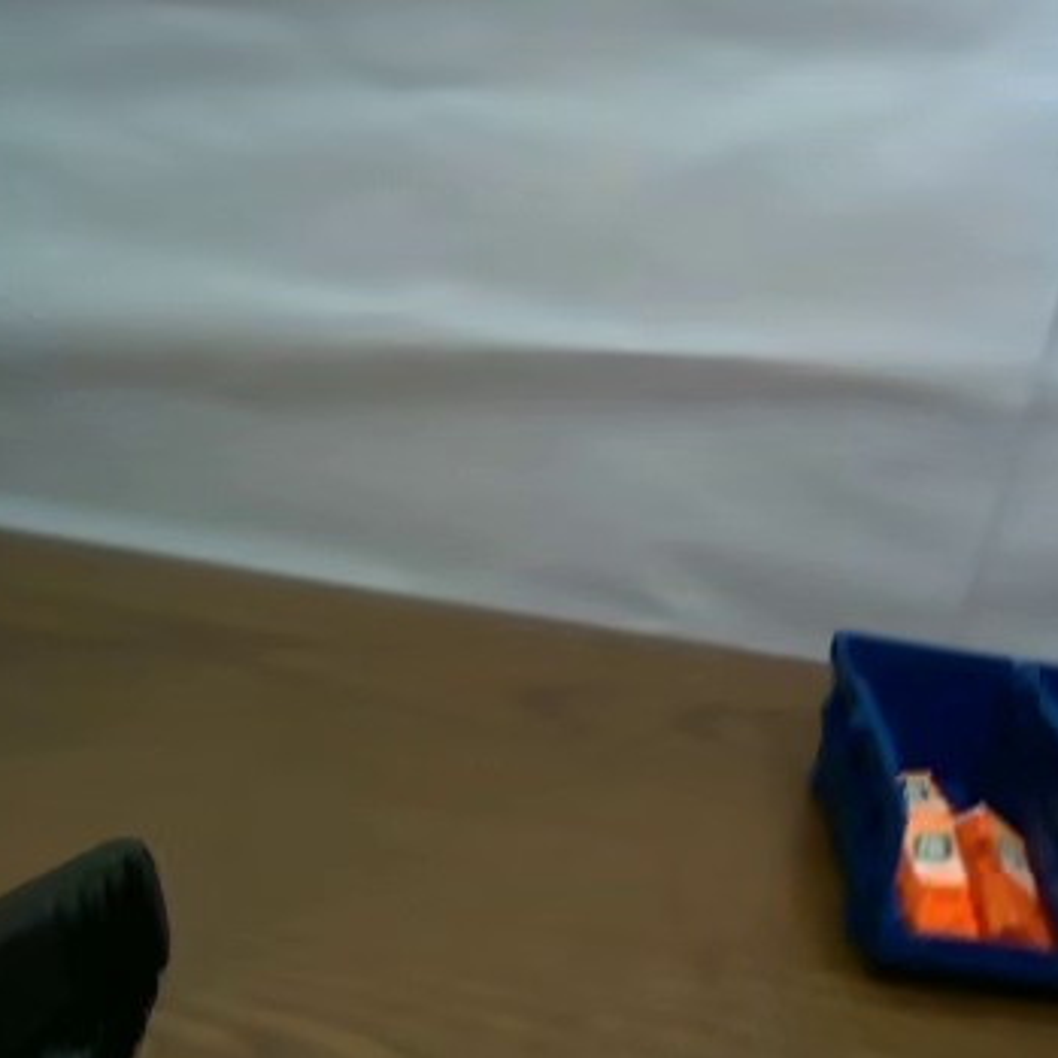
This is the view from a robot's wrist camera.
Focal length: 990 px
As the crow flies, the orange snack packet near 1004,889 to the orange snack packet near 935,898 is 0.029 m.
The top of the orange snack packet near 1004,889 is 0.042 m above the tabletop.
